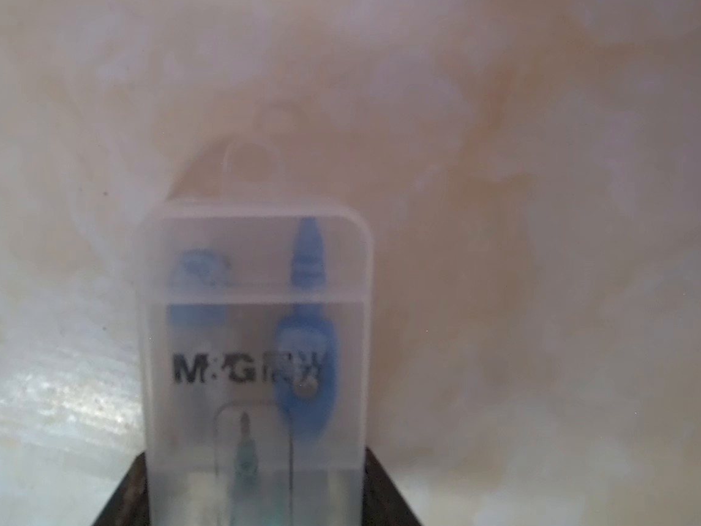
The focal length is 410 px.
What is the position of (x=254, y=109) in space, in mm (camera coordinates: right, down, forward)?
(-19, -28, 77)

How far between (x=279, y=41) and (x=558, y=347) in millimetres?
85

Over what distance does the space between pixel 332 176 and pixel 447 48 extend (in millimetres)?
31

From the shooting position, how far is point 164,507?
0.073m

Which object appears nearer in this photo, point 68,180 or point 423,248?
point 68,180

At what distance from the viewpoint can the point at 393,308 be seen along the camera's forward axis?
9.3cm

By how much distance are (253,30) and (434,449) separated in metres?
0.093

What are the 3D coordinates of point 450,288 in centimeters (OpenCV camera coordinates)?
(2.0, 0.5, 9.5)

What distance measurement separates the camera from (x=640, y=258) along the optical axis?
0.103 metres

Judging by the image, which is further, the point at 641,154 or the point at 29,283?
the point at 641,154

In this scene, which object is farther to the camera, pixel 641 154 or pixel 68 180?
pixel 641 154

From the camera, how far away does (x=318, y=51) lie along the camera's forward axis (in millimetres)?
77

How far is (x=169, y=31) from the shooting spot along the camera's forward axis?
0.070 meters

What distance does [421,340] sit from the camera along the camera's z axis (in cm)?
9.6

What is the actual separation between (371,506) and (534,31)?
0.296 ft

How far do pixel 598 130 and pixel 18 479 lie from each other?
0.143 m

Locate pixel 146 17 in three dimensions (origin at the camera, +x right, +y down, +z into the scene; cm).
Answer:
(-3.8, -4.3, 6.8)

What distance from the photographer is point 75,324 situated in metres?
0.077

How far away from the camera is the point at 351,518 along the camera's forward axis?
3.23 inches

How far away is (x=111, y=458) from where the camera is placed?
3.39 inches

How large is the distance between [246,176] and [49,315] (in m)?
0.050
